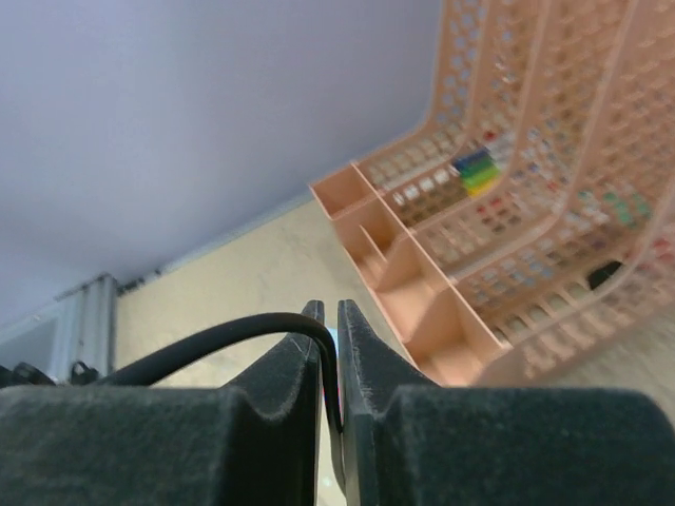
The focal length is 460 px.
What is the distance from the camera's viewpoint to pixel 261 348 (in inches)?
21.98

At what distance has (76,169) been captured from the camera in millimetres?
643

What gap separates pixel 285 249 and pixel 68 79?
1.157 ft

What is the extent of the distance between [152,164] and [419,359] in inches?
18.85

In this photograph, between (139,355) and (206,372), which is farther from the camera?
(139,355)

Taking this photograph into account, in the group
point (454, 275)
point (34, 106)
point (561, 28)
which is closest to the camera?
point (561, 28)

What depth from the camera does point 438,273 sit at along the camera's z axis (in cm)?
43.5

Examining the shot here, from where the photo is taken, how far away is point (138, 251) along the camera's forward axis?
75.4 cm

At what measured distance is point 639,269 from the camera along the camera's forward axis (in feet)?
1.18

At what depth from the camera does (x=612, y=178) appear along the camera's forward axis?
1.348ft

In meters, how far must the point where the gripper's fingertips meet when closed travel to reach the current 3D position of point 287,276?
0.48

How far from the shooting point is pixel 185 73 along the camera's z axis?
61.7 centimetres

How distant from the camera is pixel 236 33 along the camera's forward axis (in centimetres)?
61.0

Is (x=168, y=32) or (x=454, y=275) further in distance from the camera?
(x=168, y=32)

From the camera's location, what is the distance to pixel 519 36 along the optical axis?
1.573 feet

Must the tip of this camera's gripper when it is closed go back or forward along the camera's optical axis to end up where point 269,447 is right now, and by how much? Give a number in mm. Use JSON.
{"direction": "back", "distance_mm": 104}

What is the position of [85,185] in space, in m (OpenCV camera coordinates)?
(-0.366, -0.099, 0.661)

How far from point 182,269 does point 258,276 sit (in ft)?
0.48

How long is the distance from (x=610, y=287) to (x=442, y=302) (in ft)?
0.45

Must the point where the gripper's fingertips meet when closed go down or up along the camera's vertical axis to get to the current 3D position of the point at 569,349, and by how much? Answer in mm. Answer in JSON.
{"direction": "down", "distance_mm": 67}

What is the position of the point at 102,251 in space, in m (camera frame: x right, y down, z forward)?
(-0.379, -0.002, 0.733)

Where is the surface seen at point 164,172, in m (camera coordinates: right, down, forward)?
(-0.262, -0.121, 0.690)

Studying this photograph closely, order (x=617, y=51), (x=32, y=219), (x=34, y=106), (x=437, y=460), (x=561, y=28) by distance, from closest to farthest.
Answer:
(x=437, y=460)
(x=617, y=51)
(x=561, y=28)
(x=34, y=106)
(x=32, y=219)

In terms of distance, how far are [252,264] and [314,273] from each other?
0.355 feet

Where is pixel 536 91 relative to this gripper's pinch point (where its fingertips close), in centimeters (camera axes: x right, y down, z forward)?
(18.6, -16.8, 27.6)

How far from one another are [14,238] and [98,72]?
288 mm

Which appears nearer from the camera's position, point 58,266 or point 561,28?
point 561,28
